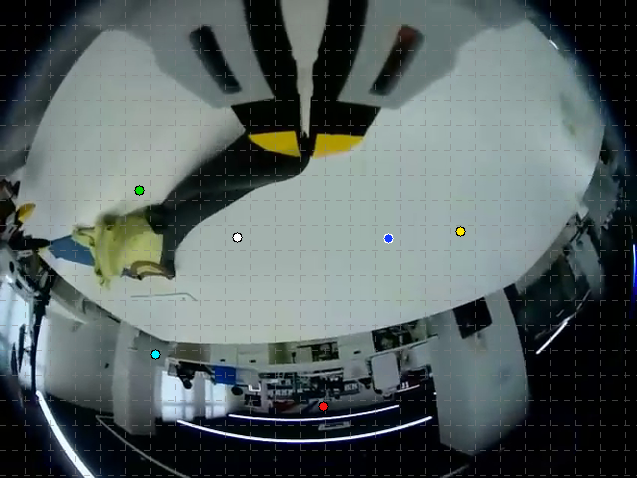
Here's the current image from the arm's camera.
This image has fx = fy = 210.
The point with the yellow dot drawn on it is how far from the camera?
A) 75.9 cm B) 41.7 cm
B
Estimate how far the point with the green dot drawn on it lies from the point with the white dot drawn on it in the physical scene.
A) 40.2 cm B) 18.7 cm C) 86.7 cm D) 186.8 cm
B
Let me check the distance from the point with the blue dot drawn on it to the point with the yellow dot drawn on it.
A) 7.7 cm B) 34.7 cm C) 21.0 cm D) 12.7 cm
C
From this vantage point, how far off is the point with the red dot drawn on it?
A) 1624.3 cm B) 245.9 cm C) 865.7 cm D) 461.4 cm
D
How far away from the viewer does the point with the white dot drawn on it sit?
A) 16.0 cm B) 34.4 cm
B
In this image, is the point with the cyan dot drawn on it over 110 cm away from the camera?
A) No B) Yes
B
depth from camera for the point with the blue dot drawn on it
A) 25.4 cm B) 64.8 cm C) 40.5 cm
C
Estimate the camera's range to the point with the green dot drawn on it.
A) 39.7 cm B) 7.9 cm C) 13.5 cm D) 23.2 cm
D
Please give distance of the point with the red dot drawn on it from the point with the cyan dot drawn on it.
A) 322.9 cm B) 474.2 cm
B
